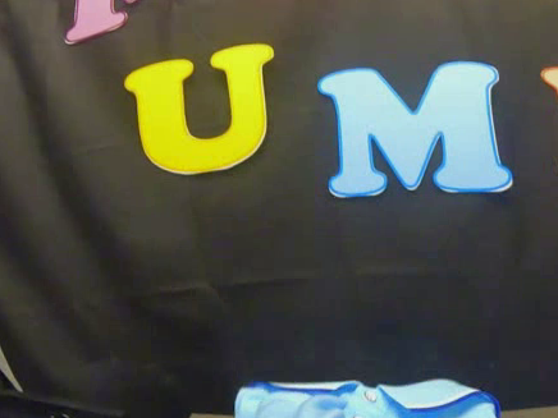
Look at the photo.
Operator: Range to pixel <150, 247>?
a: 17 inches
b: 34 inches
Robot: b
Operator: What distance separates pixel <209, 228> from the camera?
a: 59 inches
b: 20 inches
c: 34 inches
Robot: c
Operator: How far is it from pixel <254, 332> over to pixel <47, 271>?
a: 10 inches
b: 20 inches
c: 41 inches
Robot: b
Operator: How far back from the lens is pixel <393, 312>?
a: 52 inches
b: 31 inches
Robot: b
